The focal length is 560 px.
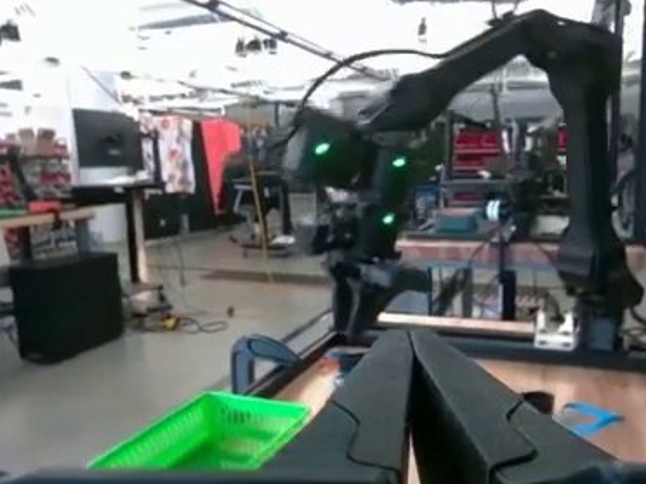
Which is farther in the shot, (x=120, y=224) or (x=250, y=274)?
(x=250, y=274)

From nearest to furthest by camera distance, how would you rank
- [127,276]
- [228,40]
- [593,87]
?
[593,87]
[127,276]
[228,40]

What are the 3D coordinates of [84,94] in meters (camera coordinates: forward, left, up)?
(4.990, 2.036, 1.261)

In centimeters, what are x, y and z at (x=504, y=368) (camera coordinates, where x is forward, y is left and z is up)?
(70.9, -23.5, -16.4)

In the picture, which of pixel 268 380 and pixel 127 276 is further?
pixel 127 276

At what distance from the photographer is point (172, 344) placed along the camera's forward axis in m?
3.695

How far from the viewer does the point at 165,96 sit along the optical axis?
17.500 ft

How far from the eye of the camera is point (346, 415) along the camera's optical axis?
0.226 ft

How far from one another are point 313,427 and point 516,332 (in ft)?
2.614

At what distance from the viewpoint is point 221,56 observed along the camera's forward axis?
205.42 inches

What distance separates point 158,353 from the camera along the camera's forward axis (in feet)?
11.521

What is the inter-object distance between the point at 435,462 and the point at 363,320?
0.521m

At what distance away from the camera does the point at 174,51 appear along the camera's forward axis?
5.194 metres

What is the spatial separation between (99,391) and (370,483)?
10.555ft

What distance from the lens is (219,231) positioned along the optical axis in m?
6.186

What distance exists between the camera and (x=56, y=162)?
13.235 feet

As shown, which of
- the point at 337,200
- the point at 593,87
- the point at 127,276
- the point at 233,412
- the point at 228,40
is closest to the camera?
the point at 233,412

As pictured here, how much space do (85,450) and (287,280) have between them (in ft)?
9.729

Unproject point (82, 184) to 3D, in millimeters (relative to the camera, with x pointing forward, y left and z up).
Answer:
(4260, 1757, 417)

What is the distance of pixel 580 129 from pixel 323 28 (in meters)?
4.741

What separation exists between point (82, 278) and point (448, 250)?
100.51 inches

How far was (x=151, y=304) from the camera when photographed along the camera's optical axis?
4.377 meters

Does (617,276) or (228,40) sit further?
(228,40)
